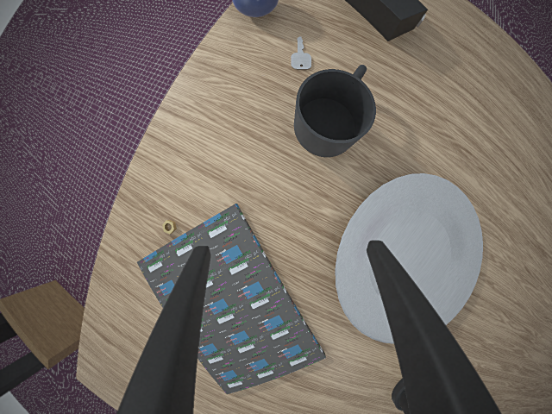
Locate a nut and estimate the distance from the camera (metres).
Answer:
(166, 228), 0.304 metres

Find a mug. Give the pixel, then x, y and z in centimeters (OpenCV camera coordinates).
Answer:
[333,111], at (7.2, -12.0, 29.4)

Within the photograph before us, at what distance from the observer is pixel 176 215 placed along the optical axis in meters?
0.309

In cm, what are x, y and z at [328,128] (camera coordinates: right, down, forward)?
(6.5, -9.8, 29.5)

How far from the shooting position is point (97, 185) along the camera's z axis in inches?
47.05

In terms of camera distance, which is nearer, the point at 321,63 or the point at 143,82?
the point at 321,63

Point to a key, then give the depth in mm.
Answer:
(301, 58), 295 mm

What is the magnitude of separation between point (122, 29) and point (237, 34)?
1629 mm

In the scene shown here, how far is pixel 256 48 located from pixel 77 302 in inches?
70.96

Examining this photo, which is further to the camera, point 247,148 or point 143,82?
point 143,82

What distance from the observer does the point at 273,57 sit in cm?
29.9

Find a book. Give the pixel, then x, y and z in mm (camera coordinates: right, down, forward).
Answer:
[237, 304], at (-48, 123, 296)

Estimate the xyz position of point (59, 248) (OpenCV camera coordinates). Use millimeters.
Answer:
(-1450, 281, 1220)

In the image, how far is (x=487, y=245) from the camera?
0.956ft

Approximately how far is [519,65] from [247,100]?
1.848ft

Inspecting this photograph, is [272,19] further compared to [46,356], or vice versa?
[46,356]

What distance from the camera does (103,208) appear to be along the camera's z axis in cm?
119.6

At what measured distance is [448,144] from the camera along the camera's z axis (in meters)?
0.292

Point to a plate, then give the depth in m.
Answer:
(419, 241), 0.293 m

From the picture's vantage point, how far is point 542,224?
284mm

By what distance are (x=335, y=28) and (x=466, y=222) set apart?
333mm

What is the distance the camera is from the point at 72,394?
1.267 meters
